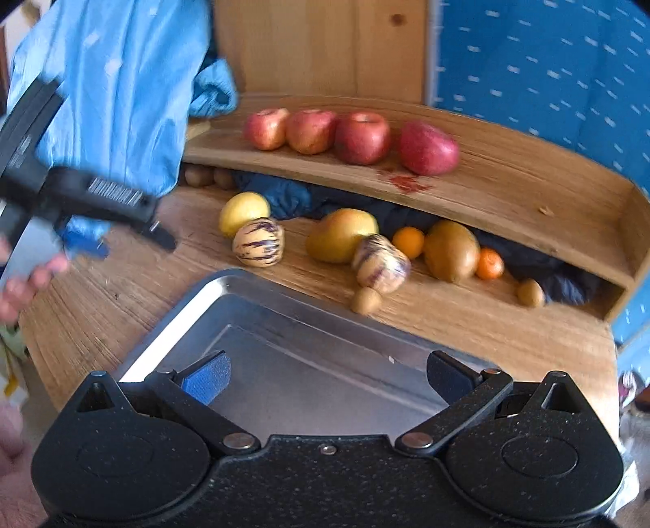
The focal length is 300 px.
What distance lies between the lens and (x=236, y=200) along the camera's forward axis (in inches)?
12.92

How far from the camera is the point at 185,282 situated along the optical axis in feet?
1.012

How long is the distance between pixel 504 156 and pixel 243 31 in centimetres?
43.3

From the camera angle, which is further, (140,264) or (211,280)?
(140,264)

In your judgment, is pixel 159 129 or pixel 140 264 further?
pixel 159 129

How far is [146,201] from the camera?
0.163 meters

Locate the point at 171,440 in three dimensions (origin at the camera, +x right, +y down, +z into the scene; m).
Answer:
(-0.033, 0.033, 0.051)

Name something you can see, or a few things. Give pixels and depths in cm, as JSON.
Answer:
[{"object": "wooden shelf", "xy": [528, 211], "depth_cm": 27.1}, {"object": "yellow-orange mango-like fruit", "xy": [343, 234], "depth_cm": 29.1}, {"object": "brownish oval fruit", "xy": [451, 250], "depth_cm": 27.3}, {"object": "empty metal tray", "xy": [191, 313], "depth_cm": 26.7}, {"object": "yellow lemon-like fruit", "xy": [244, 211], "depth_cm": 32.2}]

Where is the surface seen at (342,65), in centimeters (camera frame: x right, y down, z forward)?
(1.9, -29.1, 33.7)

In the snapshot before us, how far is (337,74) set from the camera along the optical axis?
0.350 m

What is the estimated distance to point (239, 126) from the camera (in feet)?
1.499

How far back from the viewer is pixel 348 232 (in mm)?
290

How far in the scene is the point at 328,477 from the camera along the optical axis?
4.7 cm

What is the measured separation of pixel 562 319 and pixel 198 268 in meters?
0.405

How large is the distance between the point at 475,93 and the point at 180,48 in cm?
45.3

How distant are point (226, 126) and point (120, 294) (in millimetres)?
345

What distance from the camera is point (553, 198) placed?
0.288 meters

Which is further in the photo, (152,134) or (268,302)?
(152,134)
